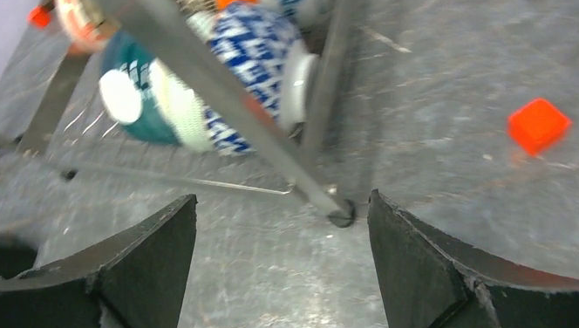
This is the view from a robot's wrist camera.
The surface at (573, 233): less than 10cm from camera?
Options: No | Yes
No
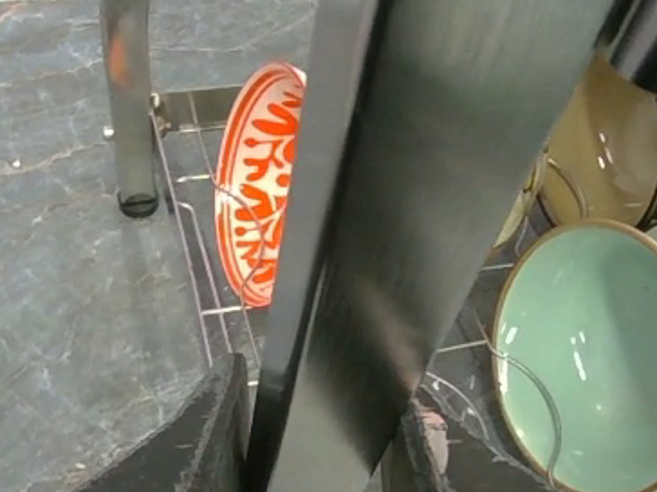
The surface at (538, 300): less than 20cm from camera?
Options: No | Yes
No
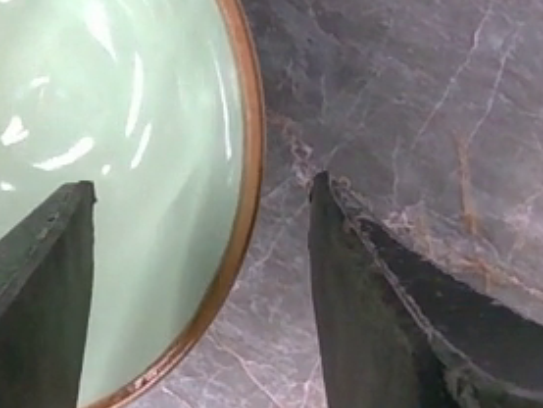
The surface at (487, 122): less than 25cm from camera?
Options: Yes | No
Yes
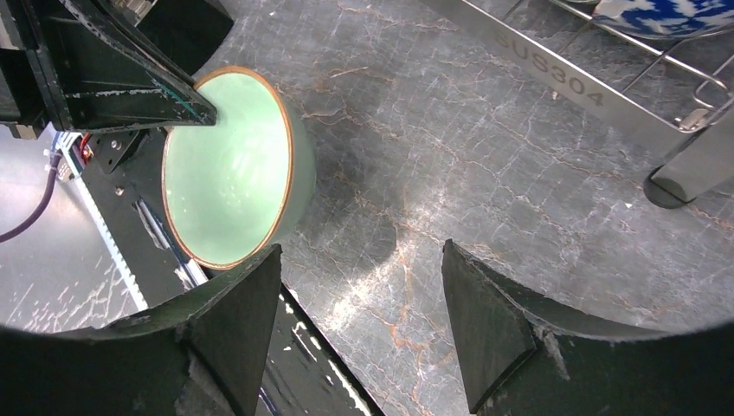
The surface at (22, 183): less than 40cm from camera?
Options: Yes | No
No
